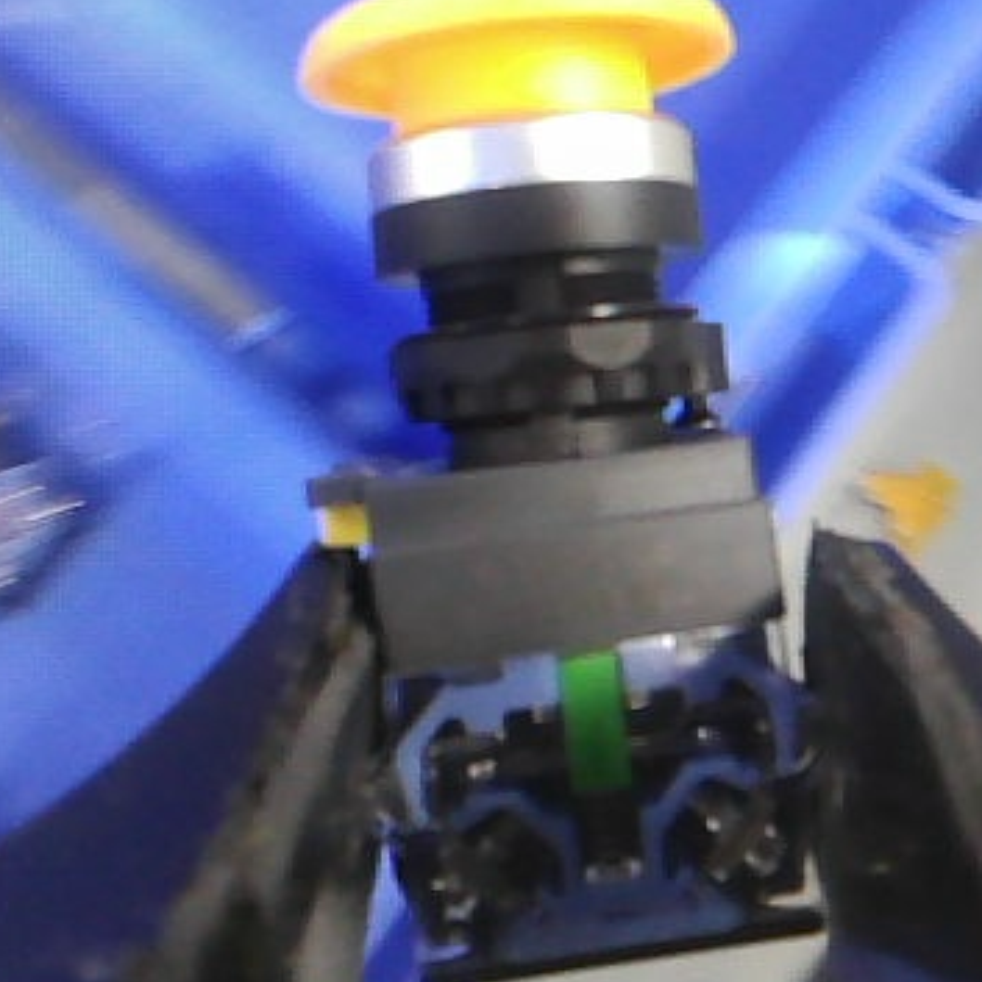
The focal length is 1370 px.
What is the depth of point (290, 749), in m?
0.080
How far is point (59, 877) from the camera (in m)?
0.066
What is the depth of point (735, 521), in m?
0.109
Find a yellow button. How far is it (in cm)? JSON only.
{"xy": [510, 40], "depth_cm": 11.3}
